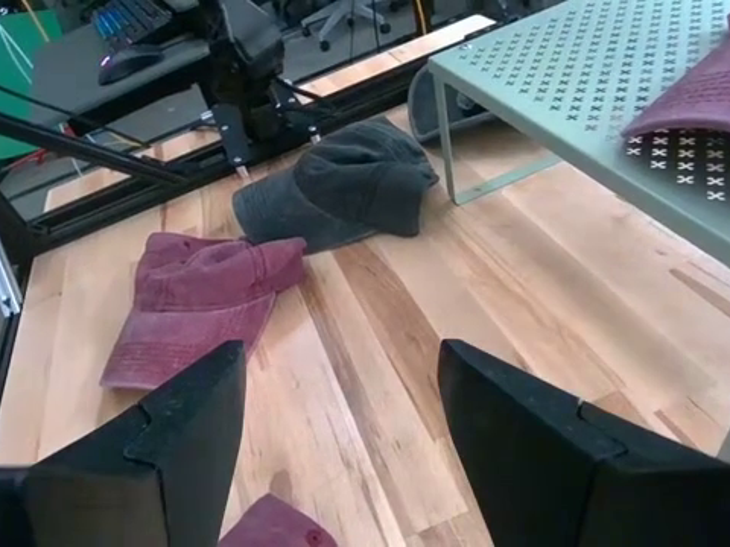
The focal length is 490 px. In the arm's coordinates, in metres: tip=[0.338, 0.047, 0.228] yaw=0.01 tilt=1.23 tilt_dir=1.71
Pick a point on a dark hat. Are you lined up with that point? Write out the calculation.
Dark hat: pixel (339, 183)
Spot straight below the gripper: below the picture
Offset right in the picture ≈ -0.032 m
Offset up in the picture ≈ 0.361 m
Picture right, in the arm's axes = (cos(yaw), sin(yaw)) = (cos(0.01), sin(0.01)) = (1.000, 0.010)
Picture up, in the arm's axes = (-sin(yaw), cos(yaw)) = (-0.010, 1.000)
Move = offset right * picture right + offset up * picture up = -0.032 * (1.000, 0.010) + 0.361 * (-0.010, 1.000) = (-0.036, 0.361) m
New position = tip + move = (0.338, 0.047) + (-0.036, 0.361) = (0.302, 0.408) m
Distance to move = sqrt((-0.036)^2 + 0.361^2) = 0.363 m
Lined up (within 0.02 m)? 0.363 >= 0.02, so no
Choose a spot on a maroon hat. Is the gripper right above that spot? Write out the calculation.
Maroon hat: pixel (195, 297)
Spot straight below the gripper: below the picture
Offset right in the picture ≈ -0.173 m
Offset up in the picture ≈ 0.245 m
Picture right, in the arm's axes = (cos(yaw), sin(yaw)) = (cos(0.01), sin(0.01)) = (1.000, 0.010)
Picture up, in the arm's axes = (-sin(yaw), cos(yaw)) = (-0.010, 1.000)
Move = offset right * picture right + offset up * picture up = -0.173 * (1.000, 0.010) + 0.245 * (-0.010, 1.000) = (-0.175, 0.243) m
New position = tip + move = (0.338, 0.047) + (-0.175, 0.243) = (0.163, 0.290) m
Distance to move = sqrt((-0.175)^2 + 0.243^2) = 0.299 m
Lined up (within 0.02 m)? 0.299 >= 0.02, so no
